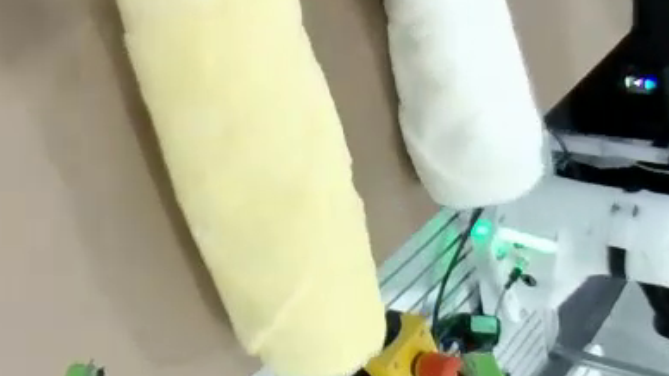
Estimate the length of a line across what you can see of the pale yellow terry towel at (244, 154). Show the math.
Actual size: about 8.0 cm
Edges: (171, 178), (341, 125)
Apparent size = sqrt((341 - 171)^2 + (178 - 125)^2) = 178 px
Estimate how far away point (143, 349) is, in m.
0.307
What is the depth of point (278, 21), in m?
0.244
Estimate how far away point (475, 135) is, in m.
0.362
